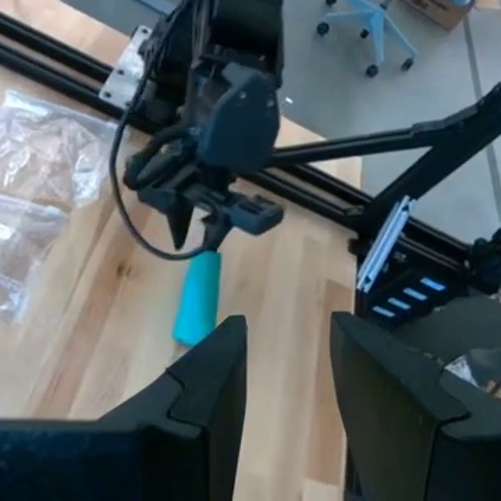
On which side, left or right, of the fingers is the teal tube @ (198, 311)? Left
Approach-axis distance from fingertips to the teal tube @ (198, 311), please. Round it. 36 centimeters
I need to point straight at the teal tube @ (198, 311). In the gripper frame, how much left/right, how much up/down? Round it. Left 6 centimeters; down 18 centimeters
